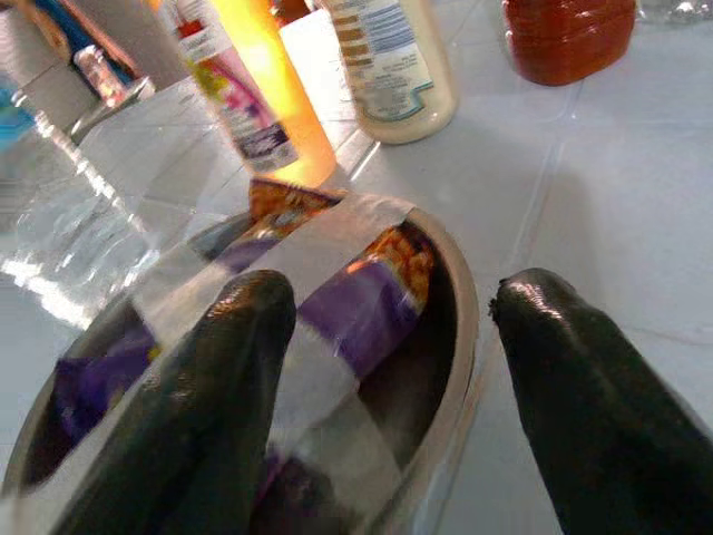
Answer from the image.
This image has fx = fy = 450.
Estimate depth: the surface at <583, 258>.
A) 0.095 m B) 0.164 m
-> B
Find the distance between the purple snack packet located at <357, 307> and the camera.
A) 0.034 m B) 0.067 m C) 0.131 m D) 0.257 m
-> C
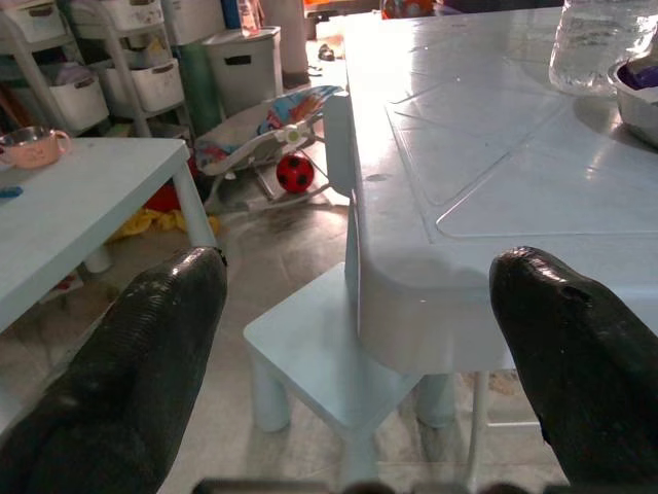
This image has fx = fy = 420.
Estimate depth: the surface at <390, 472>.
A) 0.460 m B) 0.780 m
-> B
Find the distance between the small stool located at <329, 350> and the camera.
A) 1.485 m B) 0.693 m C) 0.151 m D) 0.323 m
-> B
